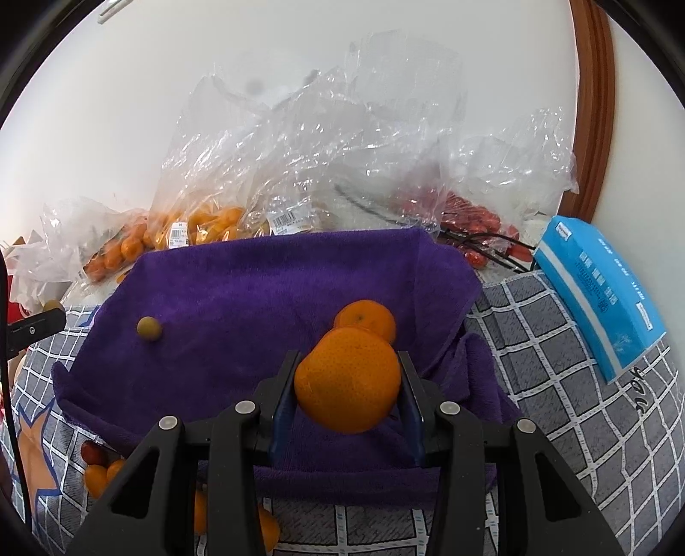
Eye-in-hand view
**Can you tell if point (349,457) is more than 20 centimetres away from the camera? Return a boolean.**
false

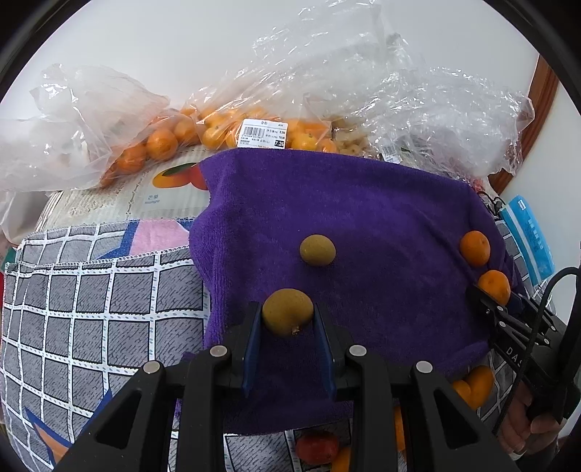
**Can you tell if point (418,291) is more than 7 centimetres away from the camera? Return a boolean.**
true

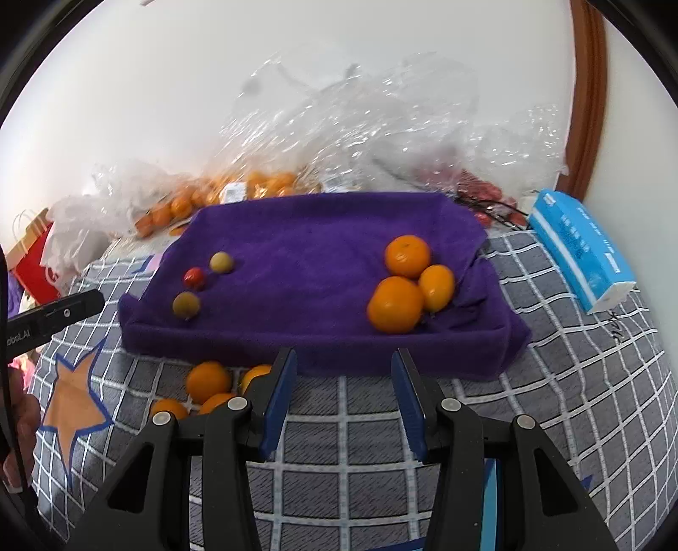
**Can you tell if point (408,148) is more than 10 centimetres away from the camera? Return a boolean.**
true

